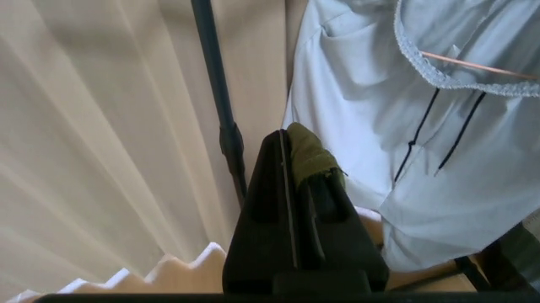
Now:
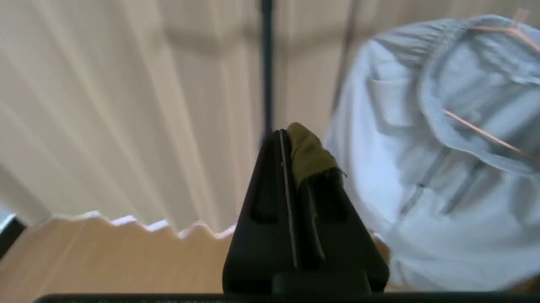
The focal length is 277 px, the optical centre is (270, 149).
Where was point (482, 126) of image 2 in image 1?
[464, 59]
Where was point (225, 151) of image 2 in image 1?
[175, 168]
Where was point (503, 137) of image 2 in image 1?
[489, 64]
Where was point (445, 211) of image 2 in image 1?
[439, 165]
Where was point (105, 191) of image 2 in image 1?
[33, 259]
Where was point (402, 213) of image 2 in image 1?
[394, 180]
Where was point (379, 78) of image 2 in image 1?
[335, 35]
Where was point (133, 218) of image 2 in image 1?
[83, 280]
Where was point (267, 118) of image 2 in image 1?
[221, 108]
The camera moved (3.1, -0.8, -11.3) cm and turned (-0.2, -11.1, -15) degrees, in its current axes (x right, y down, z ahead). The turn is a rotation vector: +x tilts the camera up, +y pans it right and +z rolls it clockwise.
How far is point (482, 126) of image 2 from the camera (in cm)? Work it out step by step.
In image 1: (464, 59)
Lens distortion: small
With the camera's turn undone = (464, 59) rotated by (0.2, 11.1, 15) degrees = (580, 112)
Parallax in x = 580 − 482 = 98 px
Pixels from centre = 580 − 270 = 310 px
Depth = (focal length × move right − pixels from centre × move ahead) / parallax = (277 × 3.1 − 310 × (-11.3)) / 98 = (858.7 − (-3503)) / 98 = 4361.7 / 98 = 44.5 cm
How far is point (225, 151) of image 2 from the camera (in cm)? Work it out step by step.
In image 1: (175, 168)
Lens distortion: small
With the camera's turn undone = (175, 168) rotated by (0.2, 11.1, 15) degrees = (230, 149)
Parallax in x = 230 − 225 = 5 px, too small to triangulate
Depth by eye ≈ 97.7 cm
